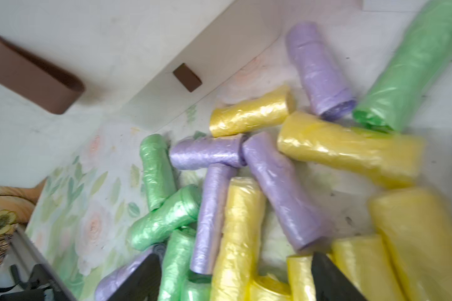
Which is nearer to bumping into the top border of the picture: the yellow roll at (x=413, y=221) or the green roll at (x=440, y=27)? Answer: the green roll
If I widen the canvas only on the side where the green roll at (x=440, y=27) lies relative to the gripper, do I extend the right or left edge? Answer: right
